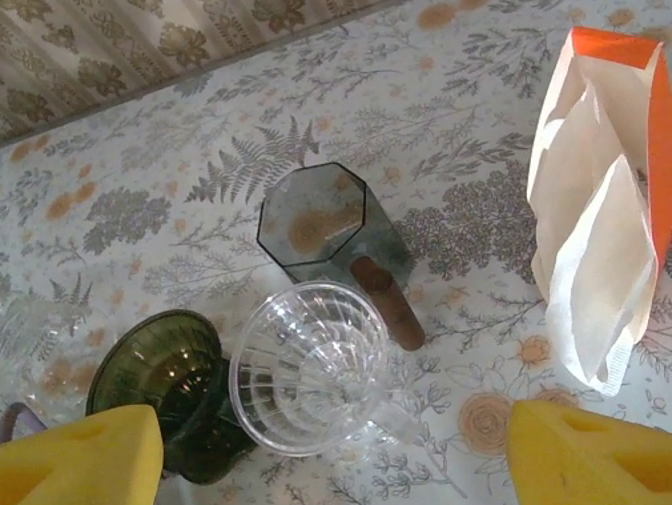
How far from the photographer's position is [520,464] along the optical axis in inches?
3.61

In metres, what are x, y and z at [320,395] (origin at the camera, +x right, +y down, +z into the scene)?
(-0.012, 0.103, 0.380)

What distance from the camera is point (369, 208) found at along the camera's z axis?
0.338 m

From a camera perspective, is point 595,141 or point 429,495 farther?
point 429,495

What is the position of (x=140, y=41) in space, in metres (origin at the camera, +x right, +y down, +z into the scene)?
(-0.256, -0.275, 0.660)

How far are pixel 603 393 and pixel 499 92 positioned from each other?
0.868 ft

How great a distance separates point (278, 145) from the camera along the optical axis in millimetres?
535

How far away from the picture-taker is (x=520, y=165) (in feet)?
1.358

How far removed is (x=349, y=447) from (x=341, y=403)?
0.031 metres

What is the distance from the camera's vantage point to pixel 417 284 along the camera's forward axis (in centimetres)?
40.3

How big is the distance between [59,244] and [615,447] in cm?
64.4

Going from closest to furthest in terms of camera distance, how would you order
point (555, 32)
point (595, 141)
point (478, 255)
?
point (595, 141) < point (478, 255) < point (555, 32)

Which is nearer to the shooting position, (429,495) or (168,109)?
(429,495)

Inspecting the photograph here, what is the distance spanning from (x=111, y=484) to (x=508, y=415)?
0.305m

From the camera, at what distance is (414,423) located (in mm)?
356

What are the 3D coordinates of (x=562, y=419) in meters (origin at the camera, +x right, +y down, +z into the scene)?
(0.035, 0.026, 0.083)

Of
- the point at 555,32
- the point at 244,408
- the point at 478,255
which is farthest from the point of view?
the point at 555,32

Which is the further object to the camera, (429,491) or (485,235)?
(485,235)

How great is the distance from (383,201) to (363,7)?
0.967ft

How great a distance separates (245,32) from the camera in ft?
2.120

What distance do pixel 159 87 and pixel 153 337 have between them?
1.435ft

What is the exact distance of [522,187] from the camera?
40.5 cm

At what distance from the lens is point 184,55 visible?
0.676 meters
